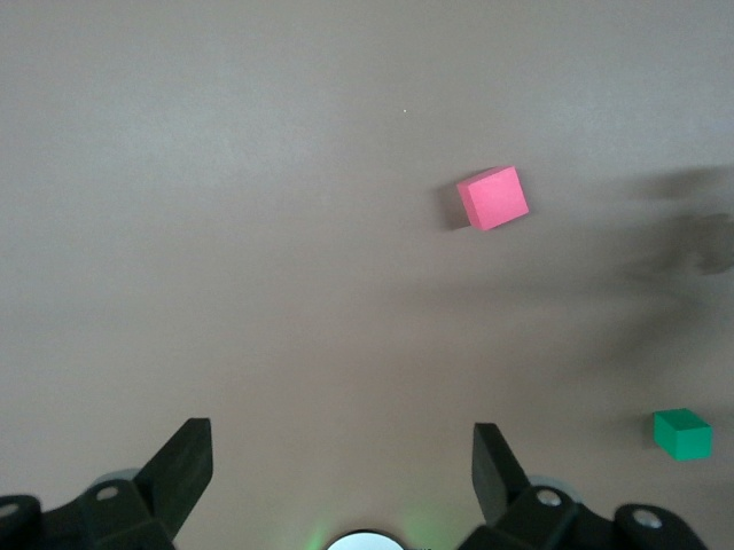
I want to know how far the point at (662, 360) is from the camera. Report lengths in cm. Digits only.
64.4
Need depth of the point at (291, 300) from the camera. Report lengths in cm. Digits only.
61.5
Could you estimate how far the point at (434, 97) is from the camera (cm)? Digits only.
55.6
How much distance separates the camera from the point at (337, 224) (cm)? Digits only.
59.2
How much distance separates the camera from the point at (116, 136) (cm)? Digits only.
56.1
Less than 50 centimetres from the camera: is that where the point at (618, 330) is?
No.
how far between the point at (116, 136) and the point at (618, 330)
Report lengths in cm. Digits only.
72.9
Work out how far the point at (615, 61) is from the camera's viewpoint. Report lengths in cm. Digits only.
54.9
